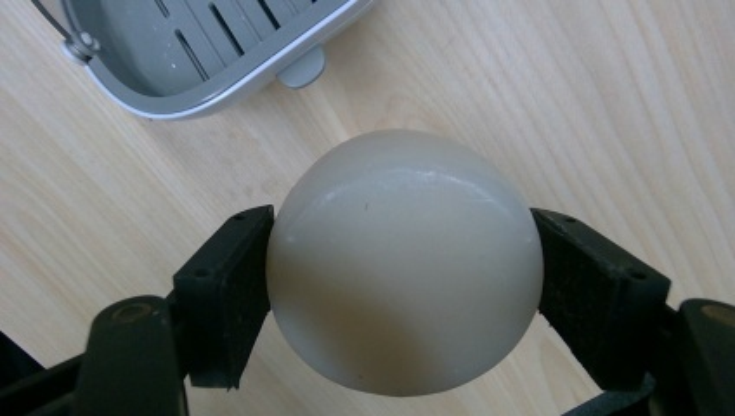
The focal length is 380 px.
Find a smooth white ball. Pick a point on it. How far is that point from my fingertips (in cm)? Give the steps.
Where the fingertips would meet: at (396, 236), depth ~ 11.2 cm
Smooth white ball: at (406, 262), depth ~ 7.4 cm
Forward = object depth - fingertip depth = 7.4 - 11.2 = -3.8 cm
Right of the fingertips ~ -0.1 cm
Down from the fingertips ~ 0.2 cm
Total distance = sqrt(forward**2 + right**2 + down**2) = sqrt((-3.8)**2 + (-0.1)**2 + 0.2**2) = 3.8 cm
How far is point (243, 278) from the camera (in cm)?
7.5
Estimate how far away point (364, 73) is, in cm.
17.9
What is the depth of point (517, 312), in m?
0.079
